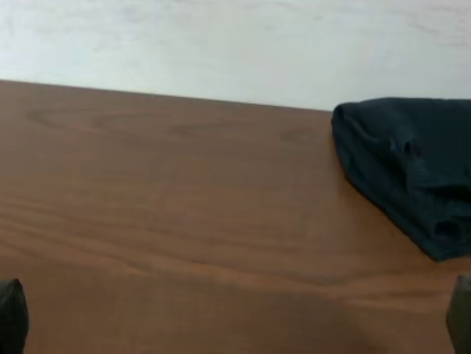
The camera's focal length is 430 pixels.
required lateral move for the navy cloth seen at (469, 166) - Right
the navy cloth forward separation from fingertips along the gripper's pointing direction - 12.6 inches
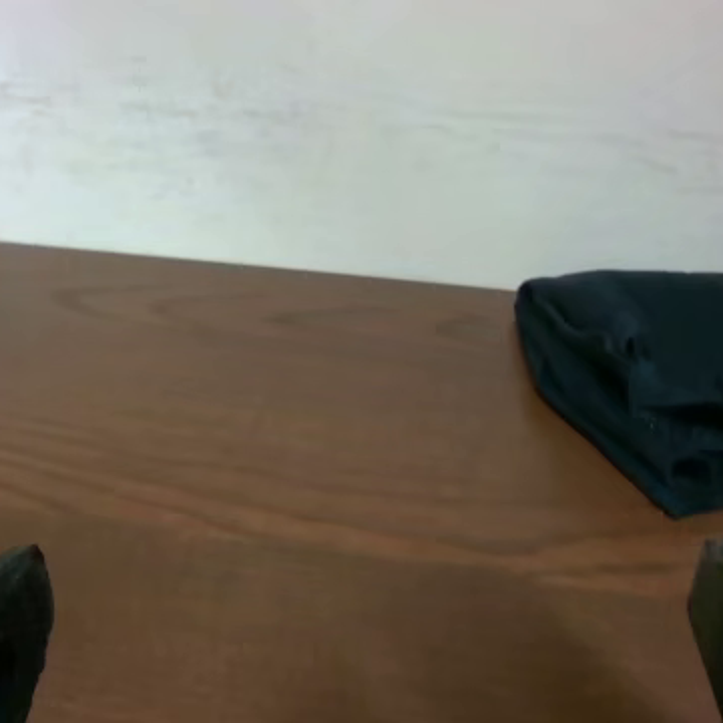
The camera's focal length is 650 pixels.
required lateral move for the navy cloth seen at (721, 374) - Right
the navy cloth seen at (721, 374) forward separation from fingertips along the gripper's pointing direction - 12.6 inches
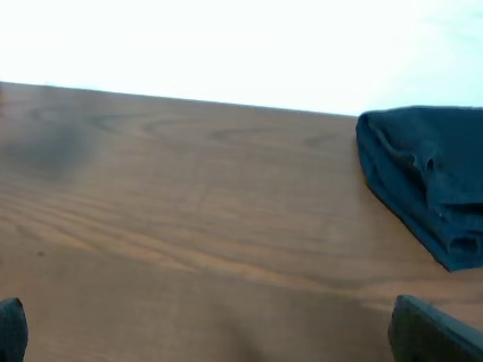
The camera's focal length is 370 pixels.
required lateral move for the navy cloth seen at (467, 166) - Right
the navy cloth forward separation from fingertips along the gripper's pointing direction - 11.9 inches
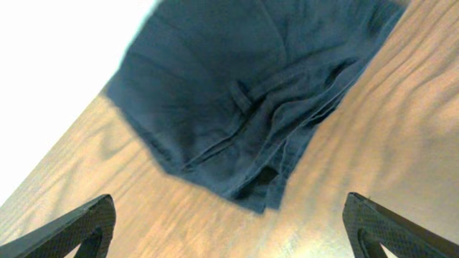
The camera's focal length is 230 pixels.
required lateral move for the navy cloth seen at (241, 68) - Right
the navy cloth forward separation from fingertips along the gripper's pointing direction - 7.8 inches
